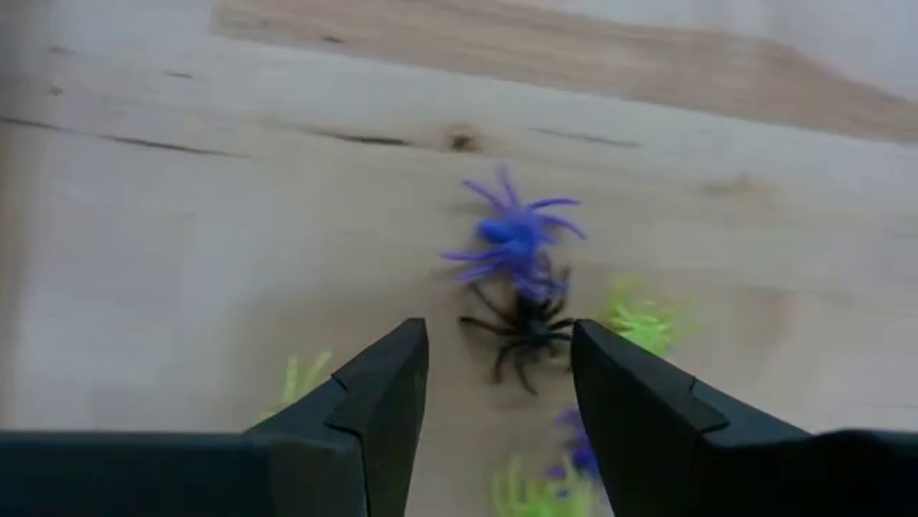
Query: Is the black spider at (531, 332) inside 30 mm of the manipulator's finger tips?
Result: yep
